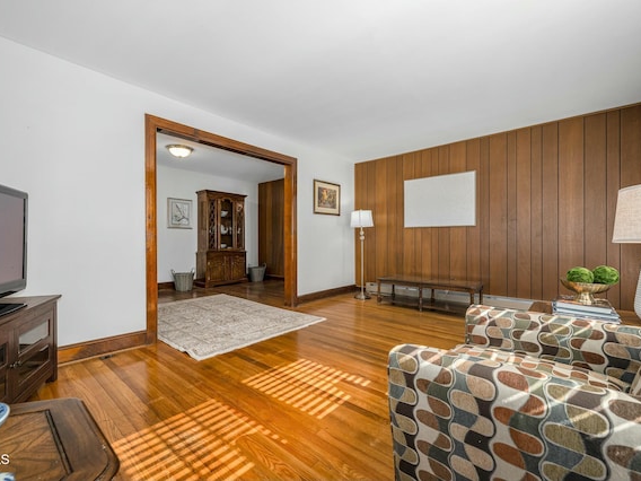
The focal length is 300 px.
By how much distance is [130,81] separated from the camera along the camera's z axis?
2.67 m

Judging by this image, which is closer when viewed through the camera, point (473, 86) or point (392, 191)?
point (473, 86)

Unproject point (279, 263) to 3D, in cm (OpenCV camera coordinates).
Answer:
(-103, 57, 730)

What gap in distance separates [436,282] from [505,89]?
2394 millimetres

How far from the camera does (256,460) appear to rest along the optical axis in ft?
4.47

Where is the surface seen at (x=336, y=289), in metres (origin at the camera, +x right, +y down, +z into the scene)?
(0.28, 0.87, 5.28)

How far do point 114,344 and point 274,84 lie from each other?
277cm

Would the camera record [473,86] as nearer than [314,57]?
No

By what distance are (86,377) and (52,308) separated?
1.81 ft

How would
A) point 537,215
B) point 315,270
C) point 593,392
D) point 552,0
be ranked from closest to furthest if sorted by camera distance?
point 593,392 < point 552,0 < point 537,215 < point 315,270

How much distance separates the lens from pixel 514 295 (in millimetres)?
4043

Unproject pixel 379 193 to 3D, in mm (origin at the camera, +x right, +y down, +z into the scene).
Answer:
(1051, -840, 5350)

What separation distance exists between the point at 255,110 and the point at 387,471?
3.37 metres

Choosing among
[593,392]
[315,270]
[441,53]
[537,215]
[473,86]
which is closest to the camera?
[593,392]

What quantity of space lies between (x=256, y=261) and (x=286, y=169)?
381cm

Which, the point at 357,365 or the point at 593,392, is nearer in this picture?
the point at 593,392

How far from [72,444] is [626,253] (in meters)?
4.80

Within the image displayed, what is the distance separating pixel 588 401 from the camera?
72 centimetres

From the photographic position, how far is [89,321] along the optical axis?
244 cm

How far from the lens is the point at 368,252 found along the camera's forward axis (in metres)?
5.54

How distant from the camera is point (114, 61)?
2368 mm

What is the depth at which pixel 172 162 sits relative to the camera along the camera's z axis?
561cm

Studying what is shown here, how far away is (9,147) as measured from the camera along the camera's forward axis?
2070 millimetres
